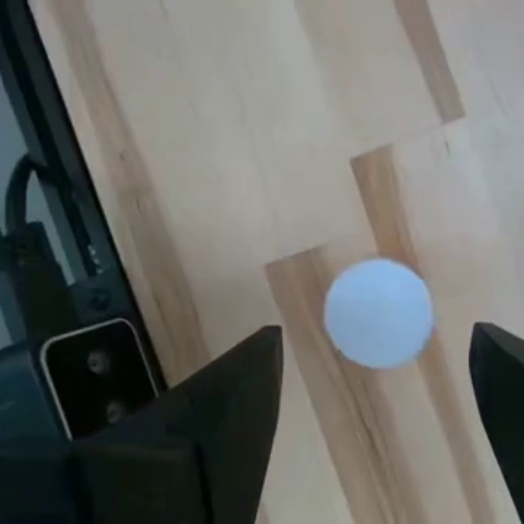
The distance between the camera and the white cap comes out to 0.11 m.
